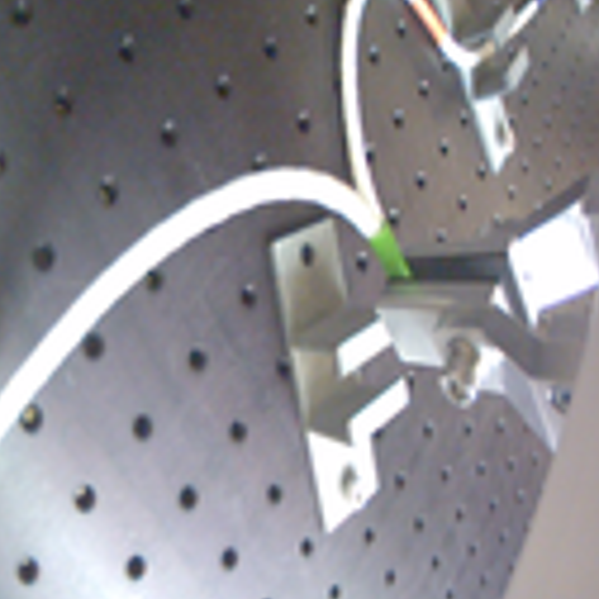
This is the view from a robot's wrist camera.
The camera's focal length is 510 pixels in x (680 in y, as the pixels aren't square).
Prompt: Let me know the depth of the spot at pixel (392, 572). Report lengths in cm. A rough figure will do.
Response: I'd estimate 22 cm.

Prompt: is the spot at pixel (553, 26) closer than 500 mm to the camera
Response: yes

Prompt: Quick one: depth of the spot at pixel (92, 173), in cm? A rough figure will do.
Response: I'd say 14 cm.

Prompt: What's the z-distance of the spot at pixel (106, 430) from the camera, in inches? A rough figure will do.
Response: It's about 6 in away.

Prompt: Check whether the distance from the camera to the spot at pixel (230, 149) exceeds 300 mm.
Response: no

